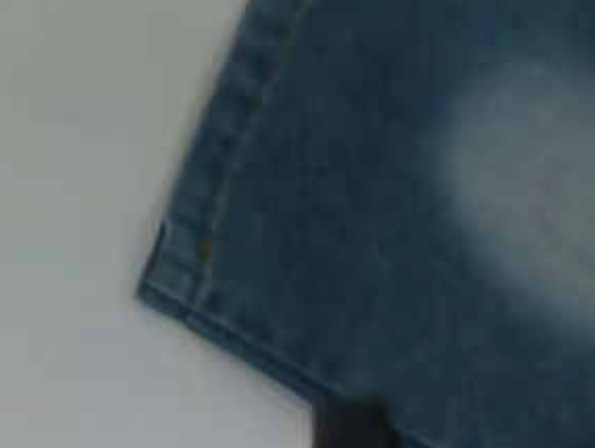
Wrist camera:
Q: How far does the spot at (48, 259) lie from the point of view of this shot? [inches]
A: around 16.0 inches
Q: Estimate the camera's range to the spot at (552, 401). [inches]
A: around 16.4 inches
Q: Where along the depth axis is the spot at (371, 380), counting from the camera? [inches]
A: around 15.9 inches
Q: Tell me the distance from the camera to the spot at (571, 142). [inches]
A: around 17.8 inches
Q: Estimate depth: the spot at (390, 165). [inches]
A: around 17.1 inches
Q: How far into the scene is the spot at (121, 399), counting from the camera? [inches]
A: around 15.7 inches
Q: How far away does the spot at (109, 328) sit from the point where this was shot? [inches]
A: around 15.9 inches
